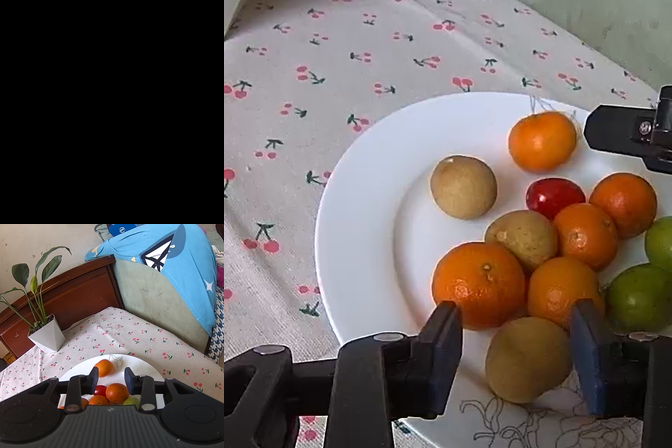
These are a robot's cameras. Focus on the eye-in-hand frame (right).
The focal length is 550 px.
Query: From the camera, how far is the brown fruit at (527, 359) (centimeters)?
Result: 17.0 cm.
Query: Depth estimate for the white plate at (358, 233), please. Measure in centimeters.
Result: 20.5 cm.
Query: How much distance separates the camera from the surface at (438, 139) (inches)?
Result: 9.9 in.
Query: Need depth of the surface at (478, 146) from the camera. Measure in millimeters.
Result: 258 mm.
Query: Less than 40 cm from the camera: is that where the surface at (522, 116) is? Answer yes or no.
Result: Yes.
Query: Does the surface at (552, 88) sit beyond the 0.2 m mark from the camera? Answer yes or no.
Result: Yes.
